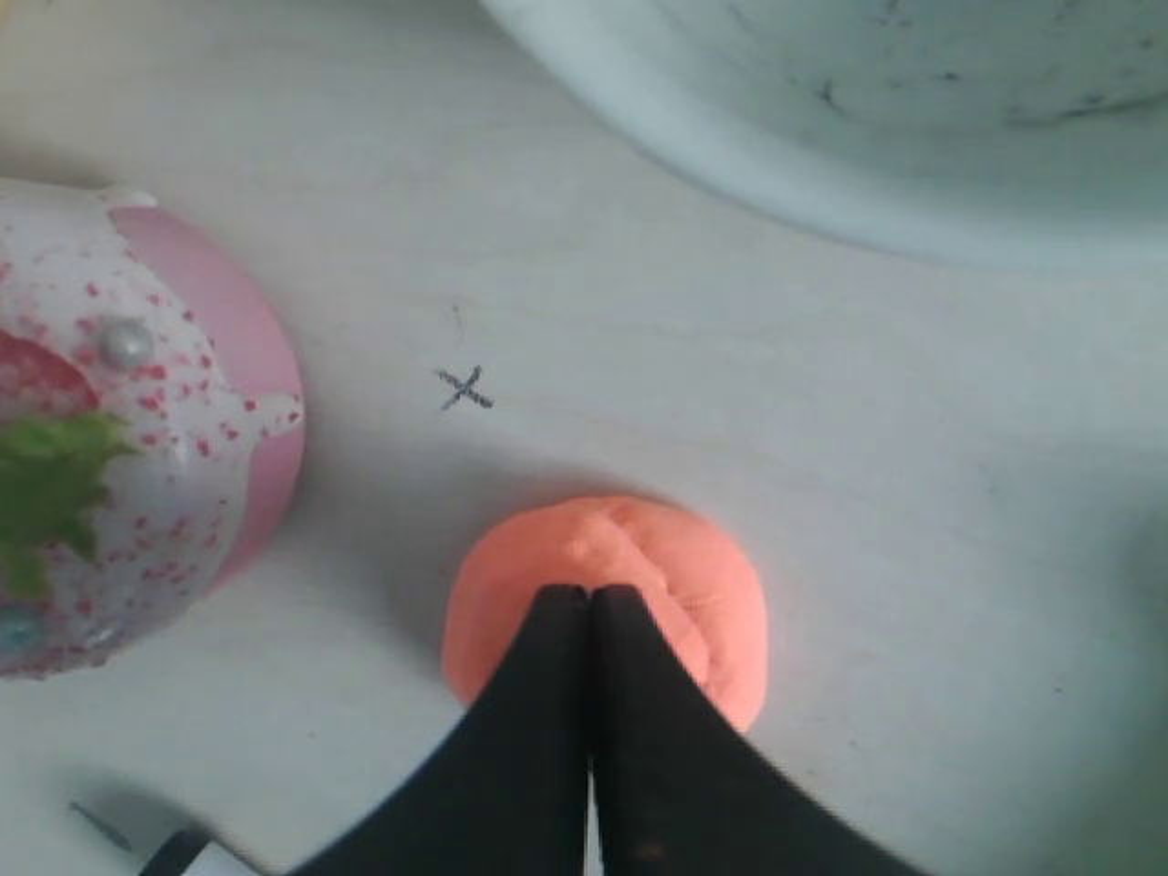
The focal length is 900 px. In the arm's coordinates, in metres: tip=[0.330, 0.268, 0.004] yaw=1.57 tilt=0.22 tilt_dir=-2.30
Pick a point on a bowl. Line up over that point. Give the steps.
Bowl: at (982, 132)
Going straight down, the gripper lands at: (611, 589)
Offset right in the image ≈ 0.044 m
Offset up in the image ≈ 0.068 m
Image right, in the arm's axes = (cos(yaw), sin(yaw)) = (cos(1.57), sin(1.57)) = (0.001, 1.000)
Image up, in the arm's axes = (-sin(yaw), cos(yaw)) = (-1.000, 0.001)
Move = offset right · image right + offset up · image up = 0.044 · (0.001, 1.000) + 0.068 · (-1.000, 0.001) = (-0.068, 0.044) m
New position = tip + move = (0.330, 0.268) + (-0.068, 0.044) = (0.262, 0.312) m
Length of the move = √((-0.068)² + 0.044²) = 0.081 m
Lined up already (within 0.02 m)? 0.081 ≥ 0.02, so no
